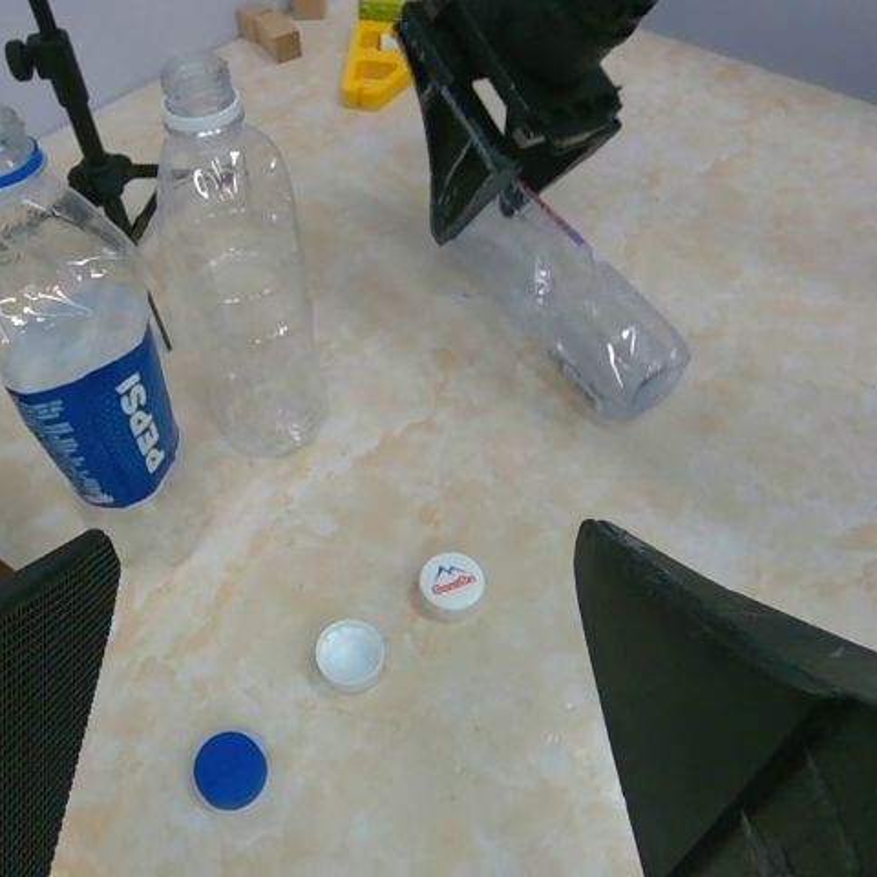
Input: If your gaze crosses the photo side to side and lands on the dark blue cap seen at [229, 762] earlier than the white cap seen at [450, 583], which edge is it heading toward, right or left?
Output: right
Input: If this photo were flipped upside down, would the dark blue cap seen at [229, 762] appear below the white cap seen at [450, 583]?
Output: no
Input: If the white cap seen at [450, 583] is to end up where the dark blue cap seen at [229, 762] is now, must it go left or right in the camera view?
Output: left
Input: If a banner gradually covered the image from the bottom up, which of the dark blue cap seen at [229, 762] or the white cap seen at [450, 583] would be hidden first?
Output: the dark blue cap
